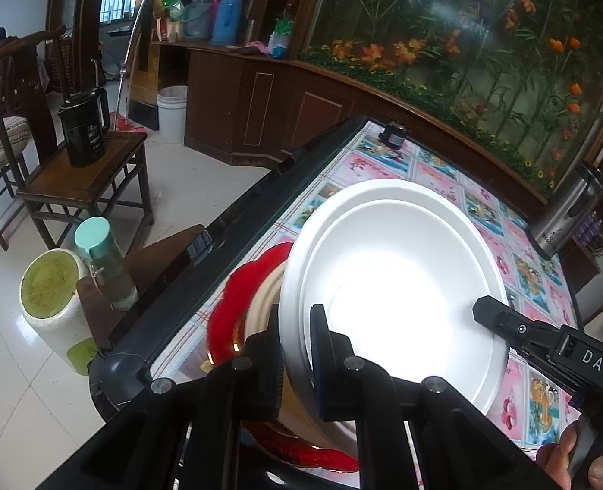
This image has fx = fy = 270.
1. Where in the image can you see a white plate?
(391, 291)
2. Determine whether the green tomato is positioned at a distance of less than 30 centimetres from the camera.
The camera can't see the green tomato from here.
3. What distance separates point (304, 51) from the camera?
That's 120 centimetres.
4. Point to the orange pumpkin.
I can't find the orange pumpkin in this picture.
